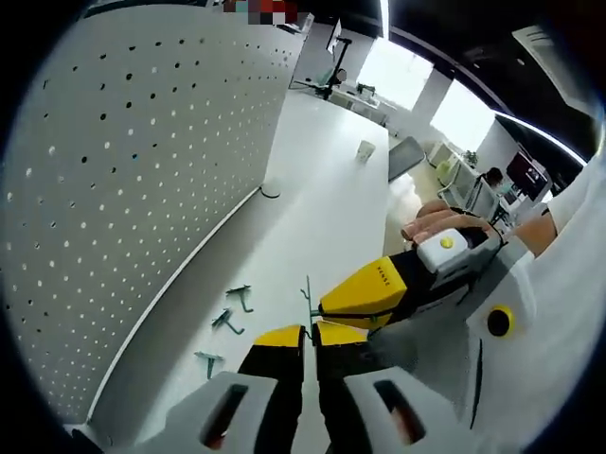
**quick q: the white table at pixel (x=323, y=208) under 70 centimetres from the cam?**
yep

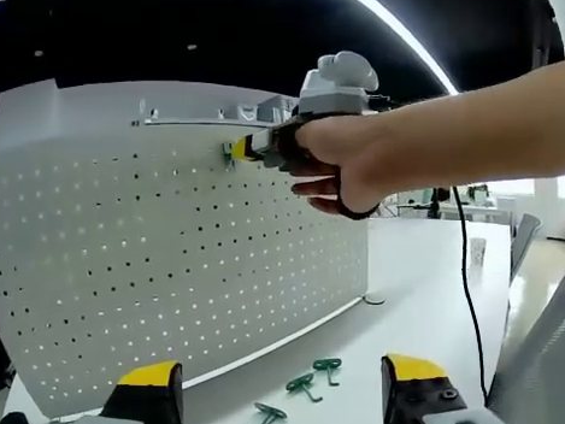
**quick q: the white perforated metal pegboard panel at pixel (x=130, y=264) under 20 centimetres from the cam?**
nope

